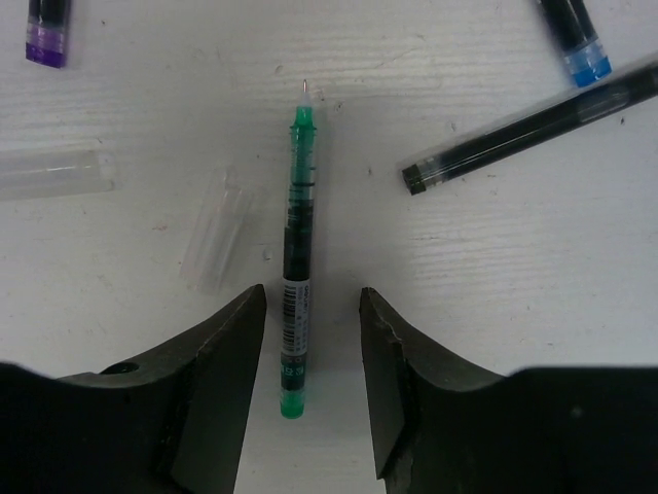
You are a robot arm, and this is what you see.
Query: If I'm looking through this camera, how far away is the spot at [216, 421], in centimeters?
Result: 8.5 cm
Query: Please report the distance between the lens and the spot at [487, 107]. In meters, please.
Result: 0.128 m
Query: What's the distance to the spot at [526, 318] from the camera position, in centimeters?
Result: 14.9 cm
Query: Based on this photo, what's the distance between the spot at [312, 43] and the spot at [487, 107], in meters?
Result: 0.059 m
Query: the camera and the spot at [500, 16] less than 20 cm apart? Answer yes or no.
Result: Yes
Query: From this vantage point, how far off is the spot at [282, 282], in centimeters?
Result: 15.0 cm
